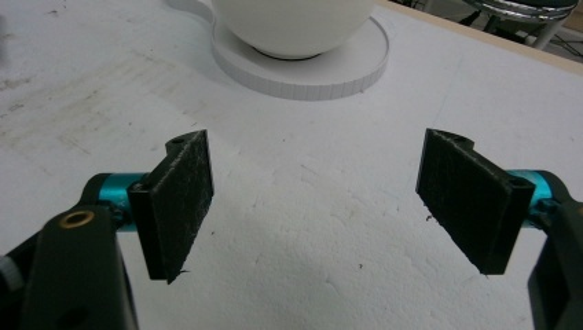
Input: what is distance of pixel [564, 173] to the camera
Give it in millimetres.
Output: 208
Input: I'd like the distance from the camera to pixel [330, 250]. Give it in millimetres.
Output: 161
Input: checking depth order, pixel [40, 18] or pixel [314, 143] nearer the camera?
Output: pixel [314, 143]
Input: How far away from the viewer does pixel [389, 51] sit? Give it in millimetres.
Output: 266
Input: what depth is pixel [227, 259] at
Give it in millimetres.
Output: 155
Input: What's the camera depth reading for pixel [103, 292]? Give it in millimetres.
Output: 47
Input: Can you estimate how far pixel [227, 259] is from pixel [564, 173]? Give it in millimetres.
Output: 234
